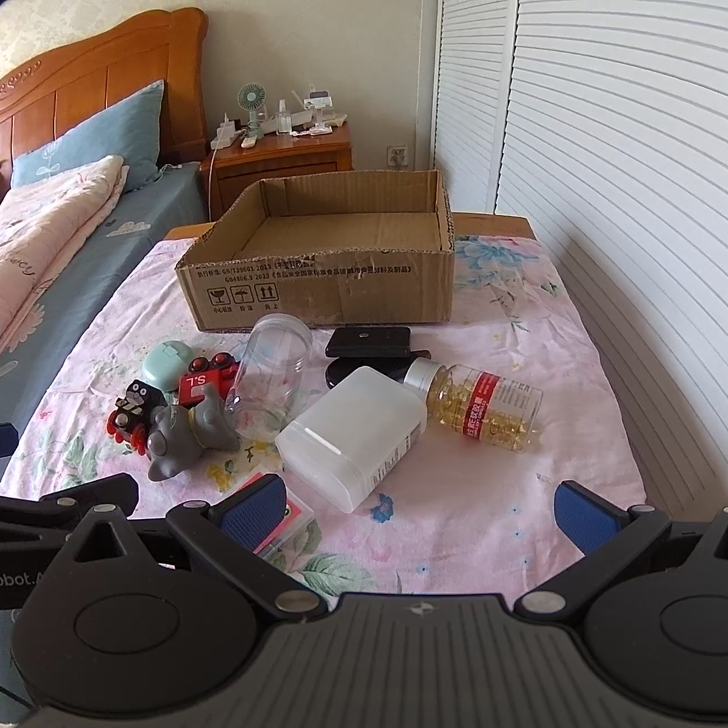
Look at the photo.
Which is farther from the spot the photo was taken from, the white plastic jar at (353, 435) or the cardboard box? Tell me briefly.
I think the cardboard box.
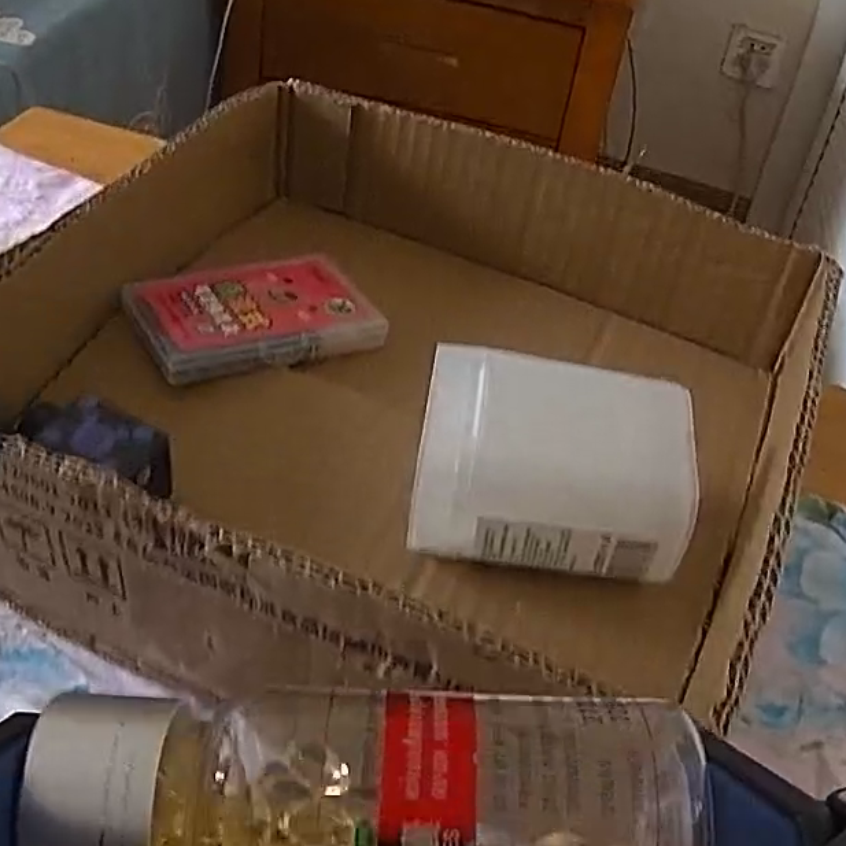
Which is farther from the spot the photo was taken from, the box or the white container at (546, 462)? Tell me briefly.
I think the white container.
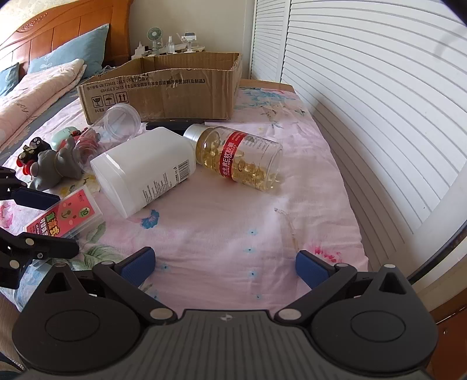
Which is farther from the spot the photo was taken from, the cardboard box or the white container at (133, 173)? Tell me briefly.
I think the cardboard box.
